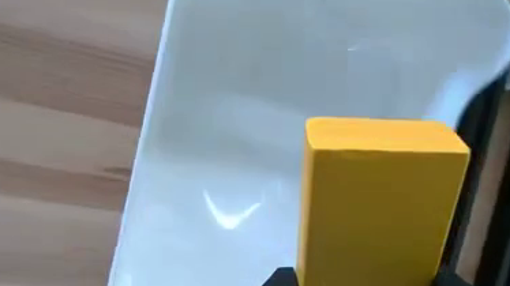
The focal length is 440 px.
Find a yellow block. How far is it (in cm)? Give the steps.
Position in the image: (381, 222)
Endpoints: (299, 240), (442, 249)
Size in pixels = √((442 - 299)² + (249 - 240)²) = 143 px
Actual size ≈ 2.9 cm
Distance from the camera = focal length · actual size / size in pixels = 440 · 2.9 / 143 = 8.9 cm
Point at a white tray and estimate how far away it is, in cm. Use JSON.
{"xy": [236, 168], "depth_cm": 24.2}
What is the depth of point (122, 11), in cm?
21.1
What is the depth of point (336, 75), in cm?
25.0
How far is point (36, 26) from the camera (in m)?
0.201
